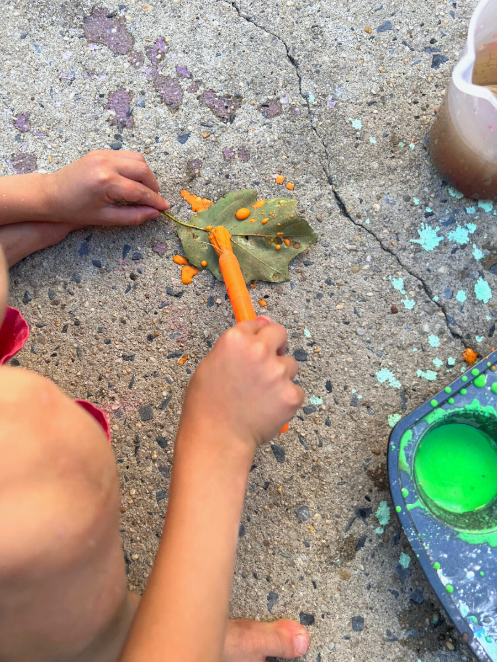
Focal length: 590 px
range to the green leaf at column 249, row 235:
42.6cm
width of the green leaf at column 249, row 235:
6.6cm
